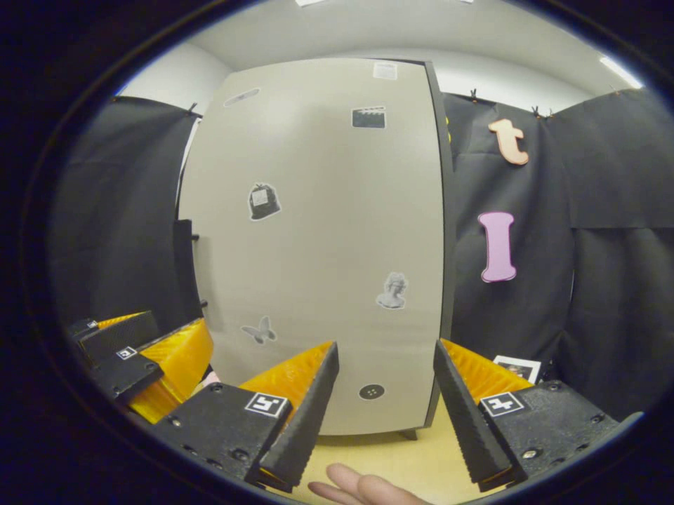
[request] Is point (x=525, y=271) nearer to the point the photo was taken from than point (x=349, y=124)? Answer yes or no.
[reply] no
[request] Give me the depth of point (x=543, y=369).
[reply] around 63.1cm
[request] What's the camera's distance to point (x=286, y=211)?
[reply] around 27.8cm
[request] dist point (x=258, y=291) to point (x=525, y=271)?
[reply] around 95.8cm
[request] Estimate how far from the lens point (x=258, y=291) is.
[reply] around 28.9cm
